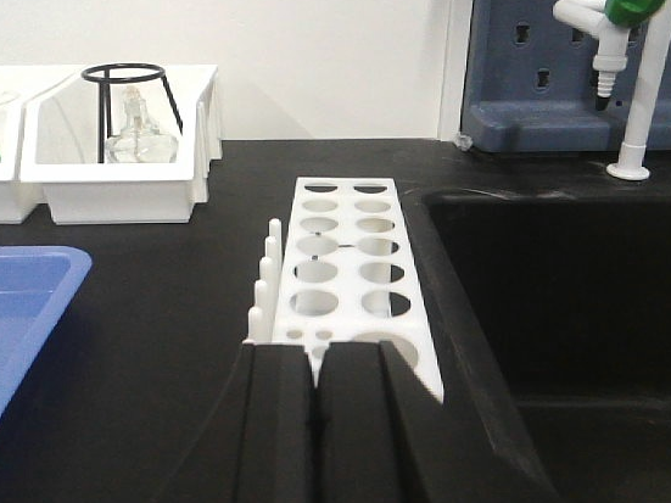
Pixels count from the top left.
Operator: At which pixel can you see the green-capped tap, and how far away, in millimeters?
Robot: (638, 1), 435 mm
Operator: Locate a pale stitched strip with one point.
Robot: can't see any pale stitched strip
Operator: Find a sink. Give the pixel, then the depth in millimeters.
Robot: (583, 306), 702 mm
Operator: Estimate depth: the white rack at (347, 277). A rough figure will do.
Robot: 304 mm
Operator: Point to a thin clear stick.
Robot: not found
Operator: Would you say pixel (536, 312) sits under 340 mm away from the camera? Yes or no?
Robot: no
